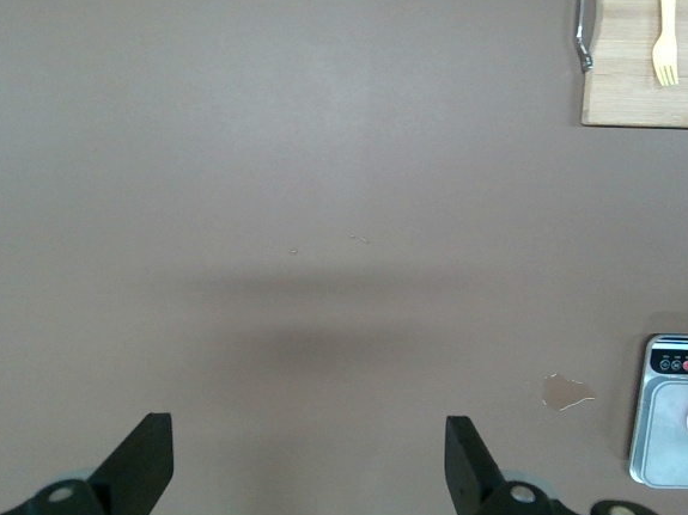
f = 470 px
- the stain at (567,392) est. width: 5.6 cm
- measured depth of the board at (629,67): 52.6 cm
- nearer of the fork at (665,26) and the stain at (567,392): the fork
